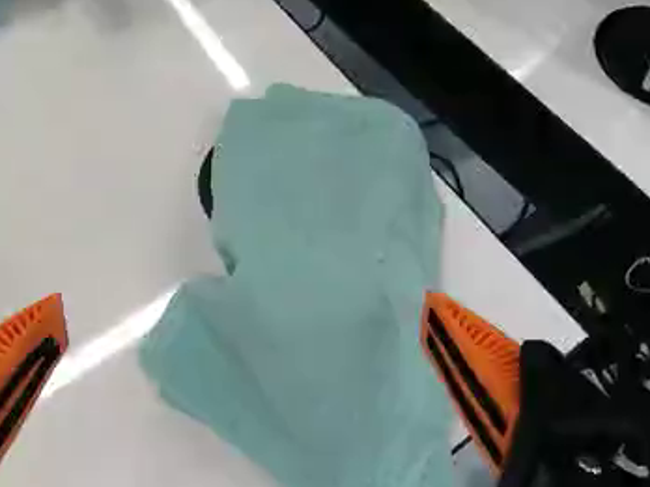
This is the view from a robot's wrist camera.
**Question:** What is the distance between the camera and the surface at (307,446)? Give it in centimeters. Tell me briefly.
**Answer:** In this image, the depth of the surface at (307,446) is roughly 23.1 centimetres.

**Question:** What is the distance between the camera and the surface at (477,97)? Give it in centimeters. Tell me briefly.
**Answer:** In this image, the depth of the surface at (477,97) is roughly 36.1 centimetres.

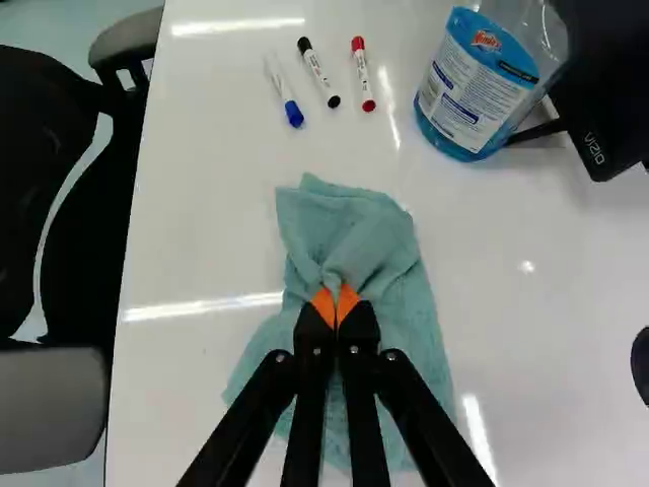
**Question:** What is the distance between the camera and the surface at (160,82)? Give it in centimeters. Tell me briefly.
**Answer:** In this image, the depth of the surface at (160,82) is roughly 31.7 centimetres.

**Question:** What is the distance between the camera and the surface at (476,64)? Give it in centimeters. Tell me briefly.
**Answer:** In this image, the depth of the surface at (476,64) is roughly 19.8 centimetres.

